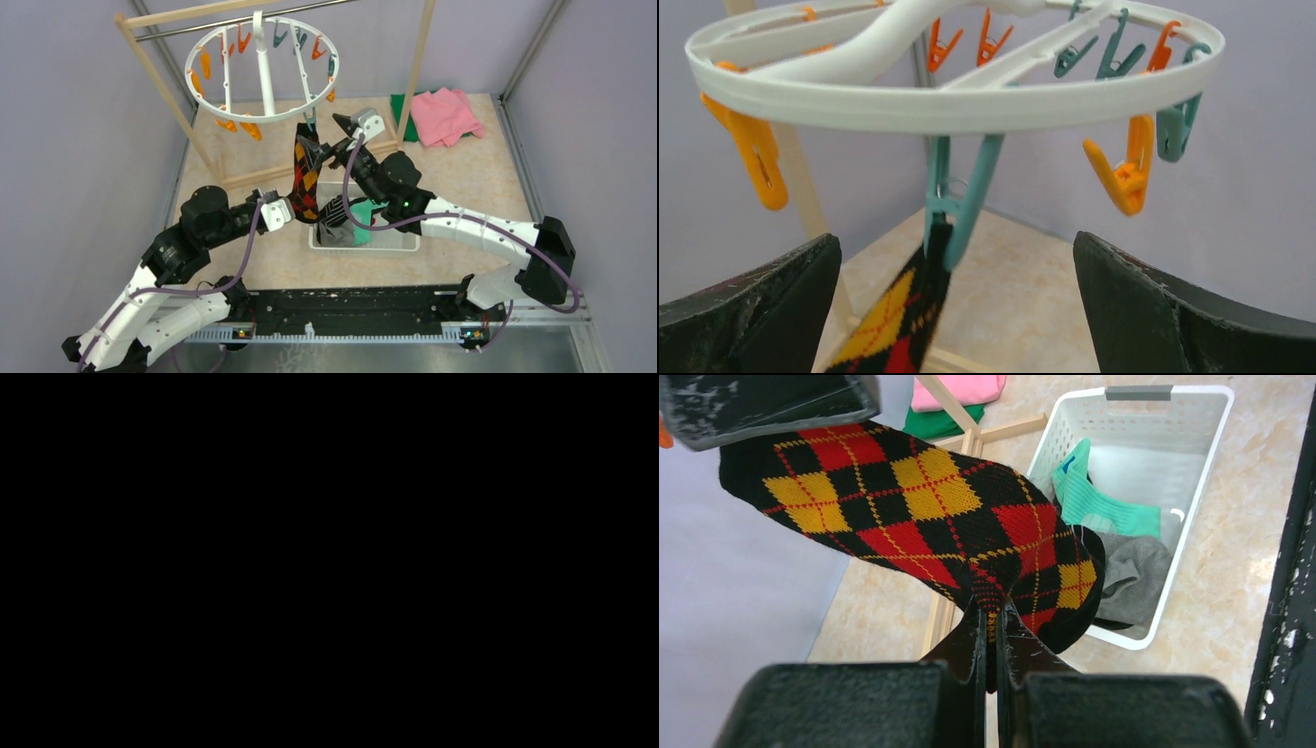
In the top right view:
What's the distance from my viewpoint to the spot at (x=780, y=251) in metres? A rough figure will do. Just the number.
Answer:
0.68
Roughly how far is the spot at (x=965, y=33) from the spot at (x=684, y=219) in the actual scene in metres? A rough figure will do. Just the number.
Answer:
0.55
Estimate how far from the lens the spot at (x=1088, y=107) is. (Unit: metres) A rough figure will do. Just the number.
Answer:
0.15
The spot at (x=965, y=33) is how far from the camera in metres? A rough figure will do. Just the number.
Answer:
0.72
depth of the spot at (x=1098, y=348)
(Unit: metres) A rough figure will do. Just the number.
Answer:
0.12
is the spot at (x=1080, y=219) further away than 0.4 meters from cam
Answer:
Yep.
